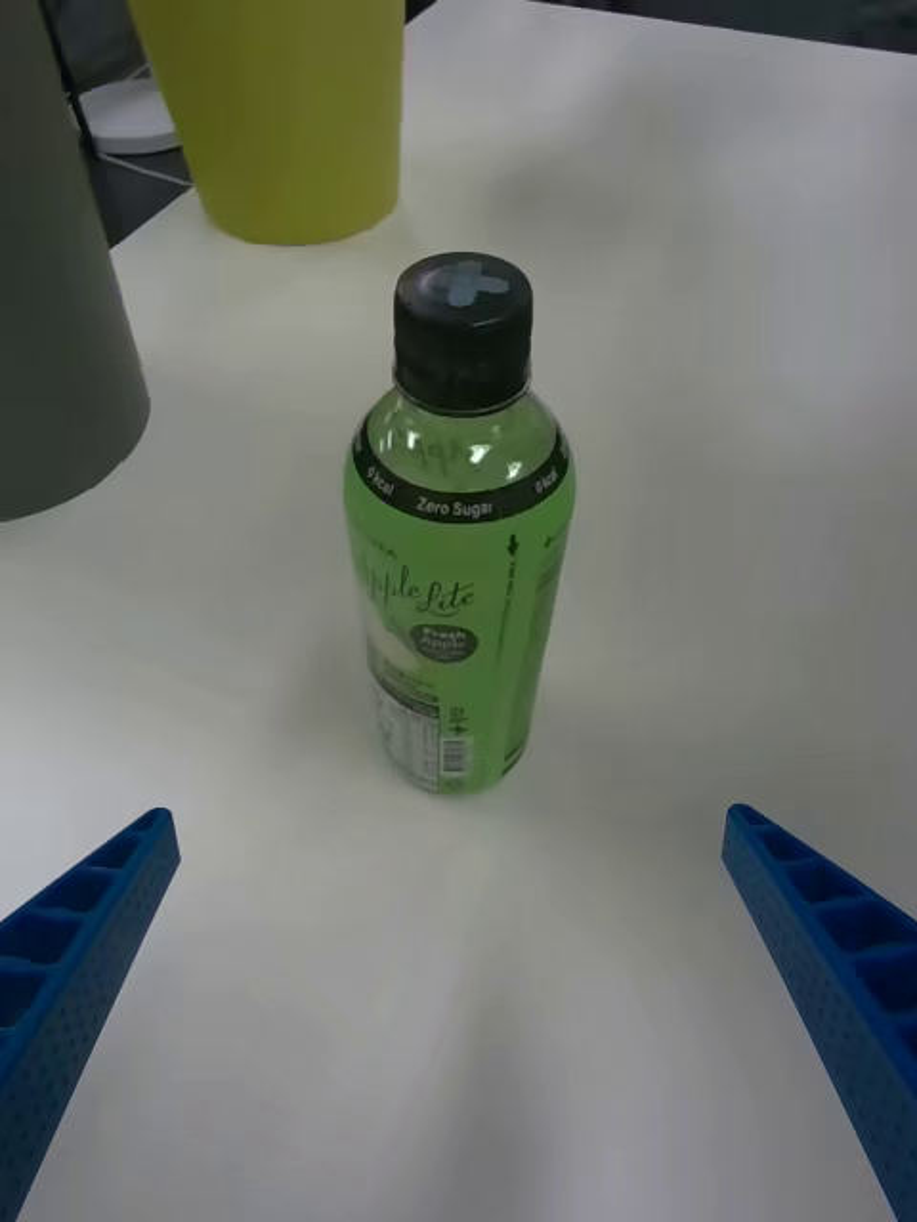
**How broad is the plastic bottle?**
roughly 2.3 inches

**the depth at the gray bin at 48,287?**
I'd estimate 13.2 inches.

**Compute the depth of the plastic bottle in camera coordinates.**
About 7.3 inches from the camera.

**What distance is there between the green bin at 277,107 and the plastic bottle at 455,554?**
17.8 inches

